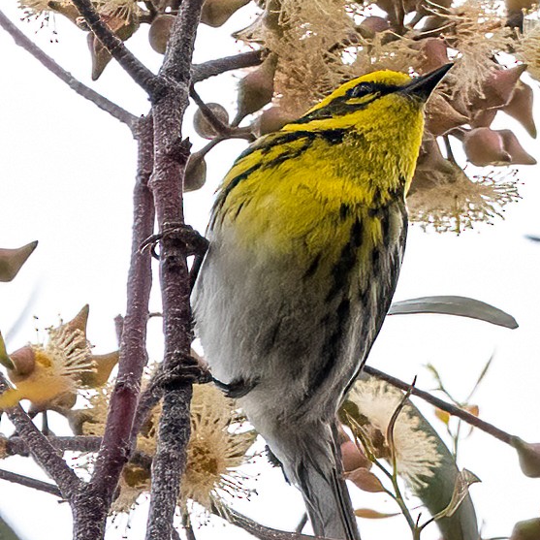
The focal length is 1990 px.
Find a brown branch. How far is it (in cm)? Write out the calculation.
Pixel: (132, 327)
Edges: (111, 496), (151, 121)
Span in the image = √((151 − 111)² + (496 − 121)²) = 377 px
Real span ≈ 6.8 cm
Depth = focal length × real span ÷ span in the image = 1990 × 6.8 ÷ 377 = 35.9 cm
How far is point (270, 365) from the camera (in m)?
0.51
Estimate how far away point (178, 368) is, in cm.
34.0
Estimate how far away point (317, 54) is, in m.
0.41
